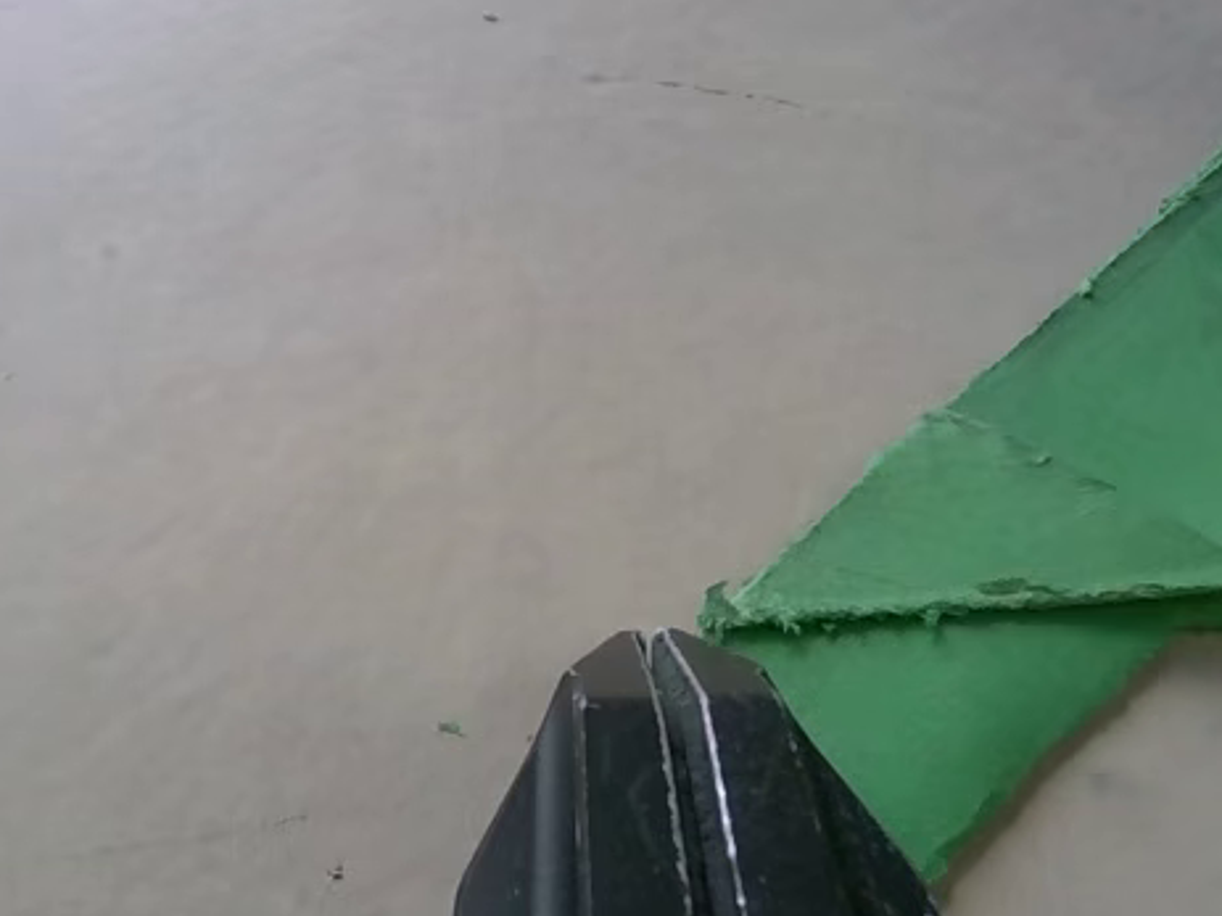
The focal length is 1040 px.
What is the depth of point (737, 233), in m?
0.141
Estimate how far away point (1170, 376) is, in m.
0.129
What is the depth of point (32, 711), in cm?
9.9
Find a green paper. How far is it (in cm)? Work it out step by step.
Position in the image: (1133, 484)
Edge pixels: (992, 370), (1211, 627)
Apparent span = sqrt((1211 - 992)^2 + (627 - 370)^2) = 338 px
Actual span ≈ 4.0 cm
Depth = focal length * actual span / apparent span = 1040 * 4.0 / 338 = 12.3 cm
